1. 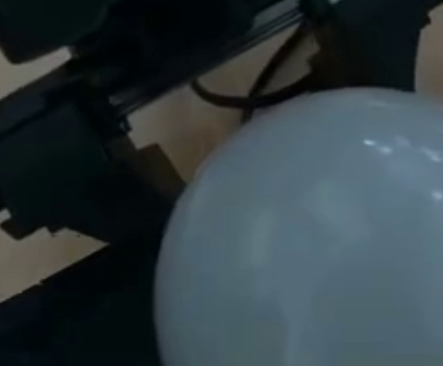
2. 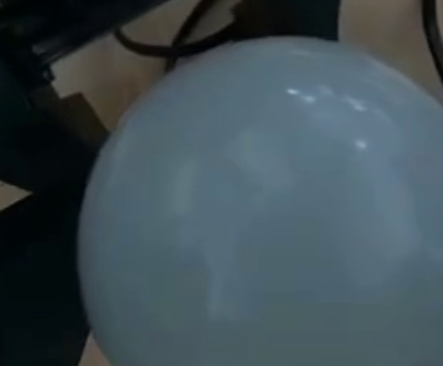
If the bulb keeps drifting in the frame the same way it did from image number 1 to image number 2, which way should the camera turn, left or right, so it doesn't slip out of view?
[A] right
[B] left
[B] left
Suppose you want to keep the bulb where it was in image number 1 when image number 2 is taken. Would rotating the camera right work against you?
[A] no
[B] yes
[B] yes
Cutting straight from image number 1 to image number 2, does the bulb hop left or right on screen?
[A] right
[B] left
[B] left
